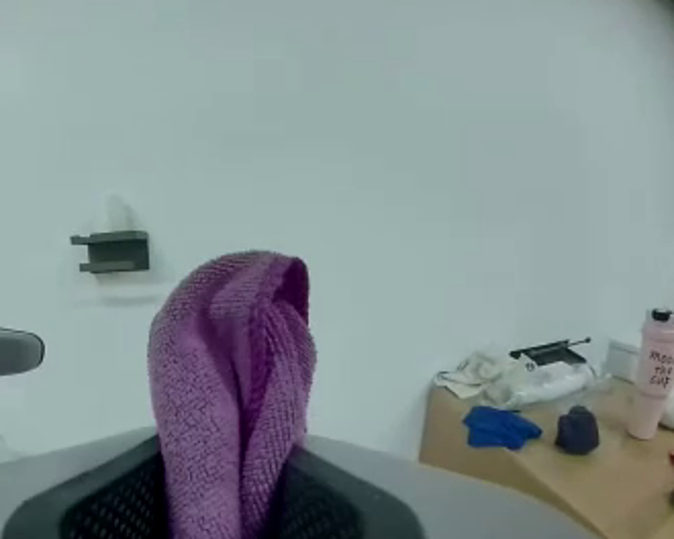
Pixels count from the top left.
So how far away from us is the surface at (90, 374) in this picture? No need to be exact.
59 centimetres.

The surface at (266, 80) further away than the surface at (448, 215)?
no

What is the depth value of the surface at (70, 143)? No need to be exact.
I'd say 55 centimetres.

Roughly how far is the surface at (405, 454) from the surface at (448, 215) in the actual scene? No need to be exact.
The distance is about 66 centimetres.

